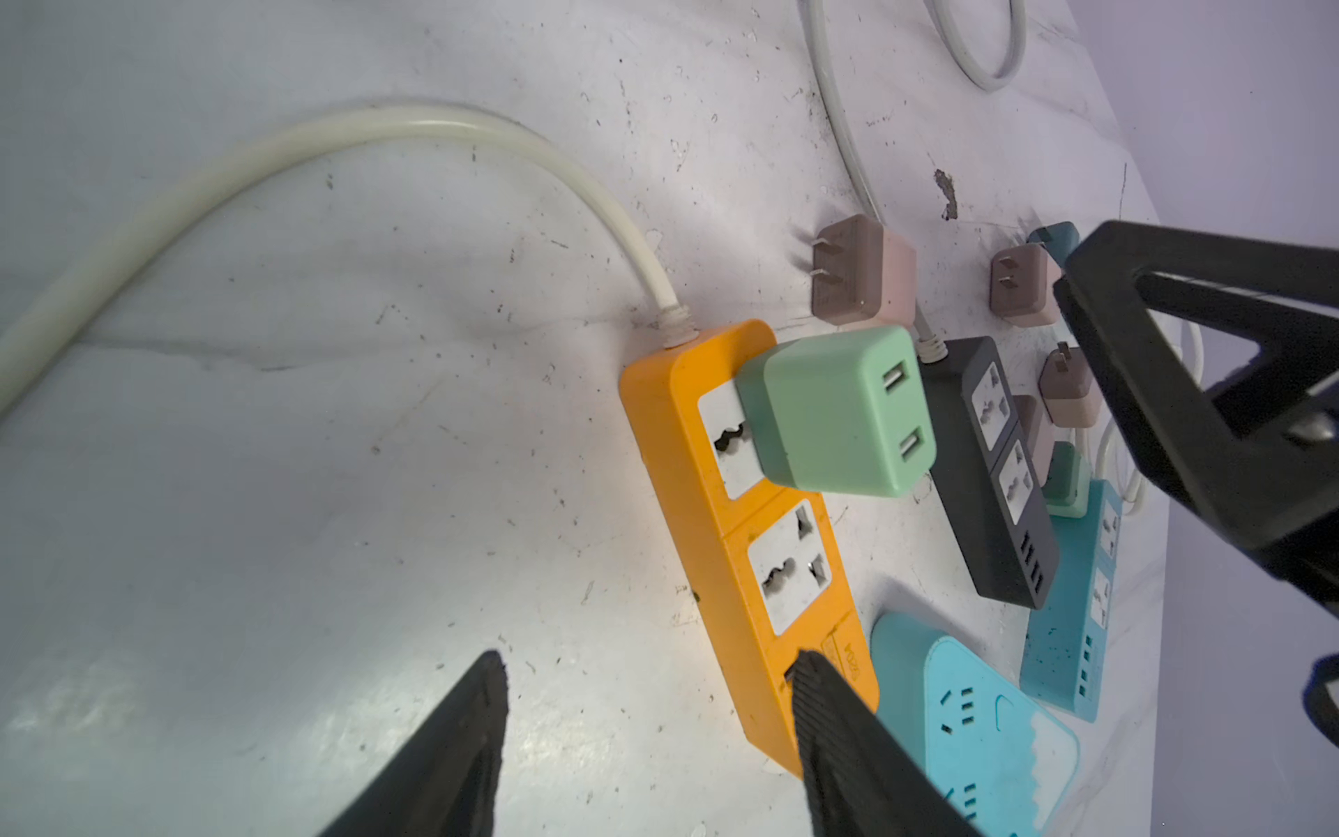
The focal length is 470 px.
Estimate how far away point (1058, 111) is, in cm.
39.9
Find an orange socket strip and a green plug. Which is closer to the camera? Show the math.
Orange socket strip: at (718, 524), depth ≈ 14.9 cm
Green plug: at (830, 393), depth ≈ 12.3 cm
Compare the depths: 12.3 < 14.9
Closer: green plug
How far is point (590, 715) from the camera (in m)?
0.157
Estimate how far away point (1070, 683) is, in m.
0.313
